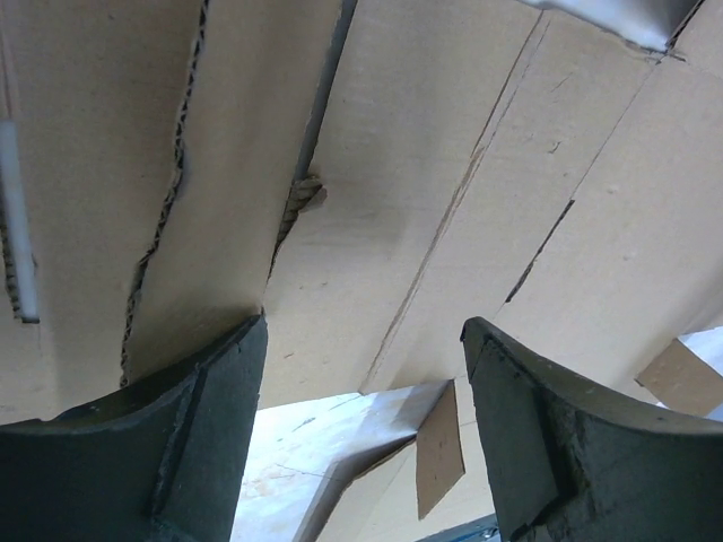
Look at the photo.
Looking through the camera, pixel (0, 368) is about 13.1 cm away.
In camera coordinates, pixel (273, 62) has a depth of 10.1 cm.
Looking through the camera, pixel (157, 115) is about 9.9 cm away.
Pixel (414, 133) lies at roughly 13.5 cm from the camera.
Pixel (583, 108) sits 15.7 cm from the camera.
